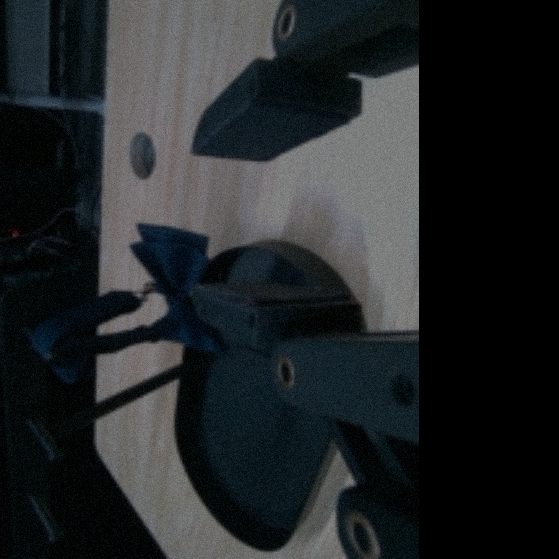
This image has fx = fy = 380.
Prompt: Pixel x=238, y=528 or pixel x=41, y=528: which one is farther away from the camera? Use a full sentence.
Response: Seen from the camera, of pixel x=238, y=528 and pixel x=41, y=528 the further one is pixel x=238, y=528.

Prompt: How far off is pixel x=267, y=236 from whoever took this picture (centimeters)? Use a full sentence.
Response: From the lens, pixel x=267, y=236 is about 30.3 centimeters away.

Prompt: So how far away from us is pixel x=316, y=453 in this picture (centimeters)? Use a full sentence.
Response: The camera sees pixel x=316, y=453 at a depth of 31.9 centimeters.

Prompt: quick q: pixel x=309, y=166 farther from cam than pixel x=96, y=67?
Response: No

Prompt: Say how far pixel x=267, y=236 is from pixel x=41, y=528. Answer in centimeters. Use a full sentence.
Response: From pixel x=267, y=236 to pixel x=41, y=528 it is 28.1 centimeters.

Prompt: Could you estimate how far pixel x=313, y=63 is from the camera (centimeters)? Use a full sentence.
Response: The depth of pixel x=313, y=63 is 6.5 centimeters.

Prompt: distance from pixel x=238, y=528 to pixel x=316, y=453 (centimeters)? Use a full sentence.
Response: The estimated distance from pixel x=316, y=453 to pixel x=238, y=528 is 13.7 centimeters.

